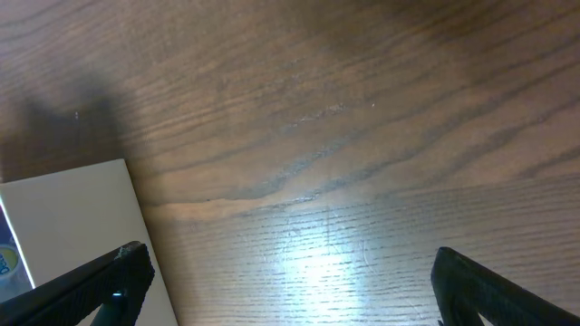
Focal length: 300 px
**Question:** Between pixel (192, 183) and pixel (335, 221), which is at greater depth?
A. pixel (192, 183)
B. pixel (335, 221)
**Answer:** A. pixel (192, 183)

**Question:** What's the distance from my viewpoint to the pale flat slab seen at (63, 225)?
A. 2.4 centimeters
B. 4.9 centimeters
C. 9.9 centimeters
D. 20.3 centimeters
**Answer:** D. 20.3 centimeters

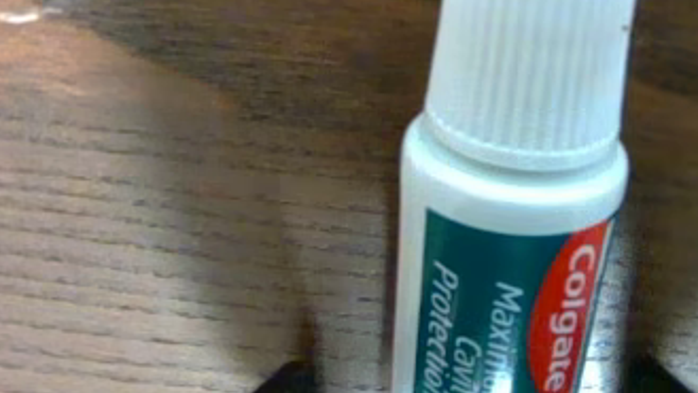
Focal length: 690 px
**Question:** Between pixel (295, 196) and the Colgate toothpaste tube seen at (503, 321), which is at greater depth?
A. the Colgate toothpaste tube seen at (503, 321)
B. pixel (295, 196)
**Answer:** B. pixel (295, 196)

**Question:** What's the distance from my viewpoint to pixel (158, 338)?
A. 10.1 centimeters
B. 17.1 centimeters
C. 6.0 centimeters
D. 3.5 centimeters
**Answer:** A. 10.1 centimeters

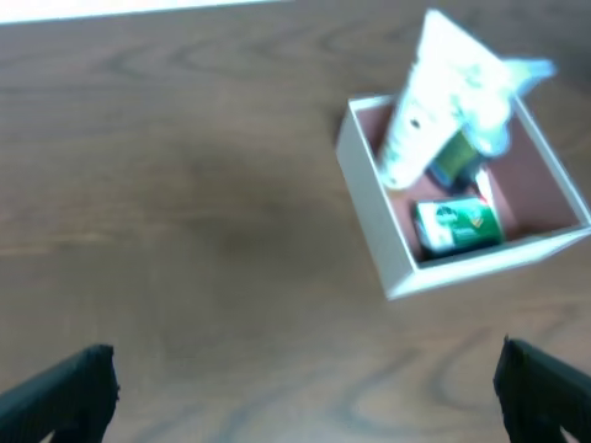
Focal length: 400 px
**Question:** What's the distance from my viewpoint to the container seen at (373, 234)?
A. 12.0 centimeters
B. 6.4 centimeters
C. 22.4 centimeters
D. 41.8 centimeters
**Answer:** D. 41.8 centimeters

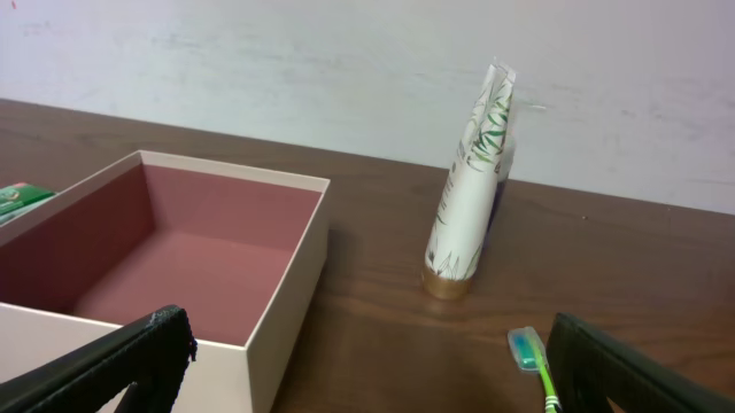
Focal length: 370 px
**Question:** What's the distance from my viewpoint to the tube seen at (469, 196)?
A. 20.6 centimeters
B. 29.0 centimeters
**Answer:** B. 29.0 centimeters

